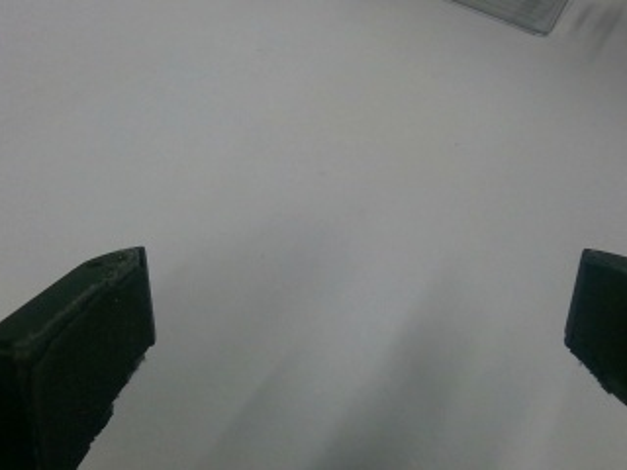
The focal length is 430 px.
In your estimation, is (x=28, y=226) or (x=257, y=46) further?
(x=257, y=46)

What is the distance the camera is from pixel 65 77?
0.733ft

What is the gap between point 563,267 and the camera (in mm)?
177

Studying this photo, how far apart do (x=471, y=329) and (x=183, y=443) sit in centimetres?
10.6

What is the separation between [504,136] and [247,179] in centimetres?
13.8

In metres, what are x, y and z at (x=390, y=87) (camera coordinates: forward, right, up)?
(0.241, 0.044, 0.084)

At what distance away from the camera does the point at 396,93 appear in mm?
238

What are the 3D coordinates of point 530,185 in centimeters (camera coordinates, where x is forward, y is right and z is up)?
(20.4, 10.5, 2.4)

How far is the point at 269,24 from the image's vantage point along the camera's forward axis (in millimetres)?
271

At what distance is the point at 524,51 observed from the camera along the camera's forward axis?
27.8 centimetres

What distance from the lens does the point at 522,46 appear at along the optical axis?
0.925ft

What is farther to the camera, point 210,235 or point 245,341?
point 210,235

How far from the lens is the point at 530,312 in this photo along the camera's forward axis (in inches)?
6.43

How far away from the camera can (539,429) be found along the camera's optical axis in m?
0.138

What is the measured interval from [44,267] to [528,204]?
205 mm

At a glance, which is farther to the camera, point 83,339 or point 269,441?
point 269,441

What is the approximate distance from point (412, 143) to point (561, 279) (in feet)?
0.304

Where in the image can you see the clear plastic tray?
(516, 14)
